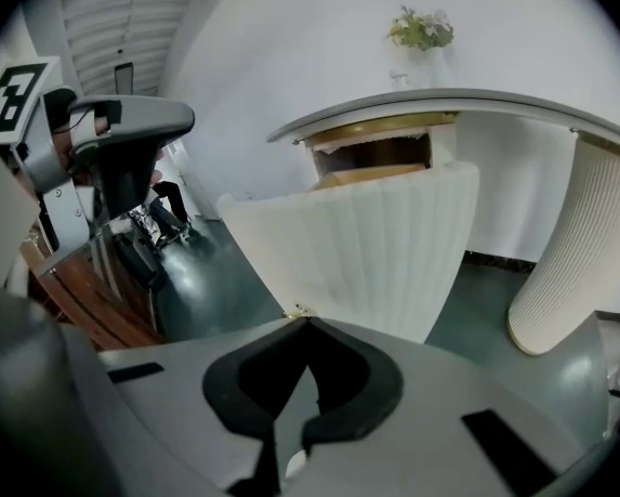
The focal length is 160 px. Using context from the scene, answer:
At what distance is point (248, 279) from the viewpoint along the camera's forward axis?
1.251 meters

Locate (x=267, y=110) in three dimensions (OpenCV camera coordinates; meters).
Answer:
(-0.279, -0.899, 0.847)

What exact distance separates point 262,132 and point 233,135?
42.1 centimetres

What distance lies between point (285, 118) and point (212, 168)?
1.444 m

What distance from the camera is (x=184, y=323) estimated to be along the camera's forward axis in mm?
1054

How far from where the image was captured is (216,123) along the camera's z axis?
1.200 m

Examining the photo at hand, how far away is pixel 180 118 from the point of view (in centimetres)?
9.3

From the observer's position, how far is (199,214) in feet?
11.377

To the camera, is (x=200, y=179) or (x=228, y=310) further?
(x=200, y=179)

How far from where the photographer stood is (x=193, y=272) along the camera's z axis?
5.245ft

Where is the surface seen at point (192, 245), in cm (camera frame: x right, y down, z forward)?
(-185.2, -3.1, 223.7)

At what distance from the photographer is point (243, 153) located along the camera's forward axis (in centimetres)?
124.1

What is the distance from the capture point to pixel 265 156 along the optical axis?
112.5 centimetres

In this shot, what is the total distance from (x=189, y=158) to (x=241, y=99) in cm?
182.4

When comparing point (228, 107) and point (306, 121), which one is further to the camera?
point (228, 107)

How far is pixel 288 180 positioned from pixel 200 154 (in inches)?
62.98

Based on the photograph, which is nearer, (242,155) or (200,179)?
(242,155)

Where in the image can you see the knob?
(300, 314)
